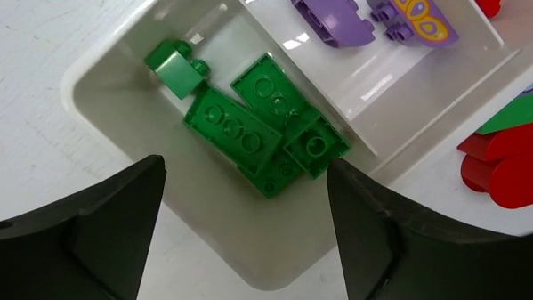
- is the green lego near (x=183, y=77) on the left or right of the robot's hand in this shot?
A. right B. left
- B. left
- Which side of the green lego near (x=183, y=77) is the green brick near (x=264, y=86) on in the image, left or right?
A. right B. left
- A. right
